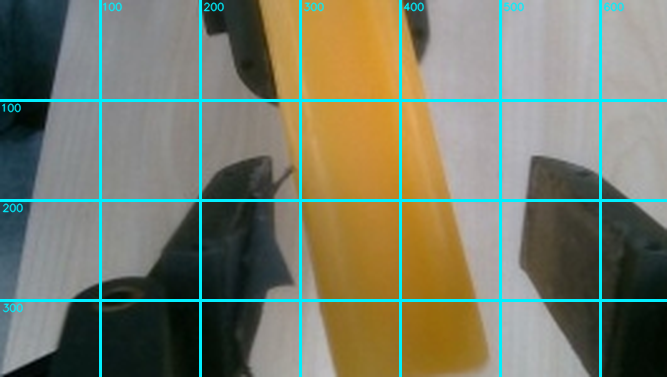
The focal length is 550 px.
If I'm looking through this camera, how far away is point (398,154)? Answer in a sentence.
I'd estimate 10.8 cm.
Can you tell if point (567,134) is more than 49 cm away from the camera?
No
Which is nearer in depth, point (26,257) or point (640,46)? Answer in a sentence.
Point (26,257) is closer.
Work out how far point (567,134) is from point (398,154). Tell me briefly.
Best guess: 16.4 cm.
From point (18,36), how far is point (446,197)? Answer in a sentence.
They're about 26.0 cm apart.
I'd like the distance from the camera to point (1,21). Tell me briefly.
Close to 27.1 cm.
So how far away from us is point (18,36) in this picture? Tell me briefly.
27.8 cm.
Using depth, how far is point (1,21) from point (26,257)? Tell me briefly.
Just about 13.4 cm.
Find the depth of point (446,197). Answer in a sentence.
It's roughly 11.0 cm from the lens.
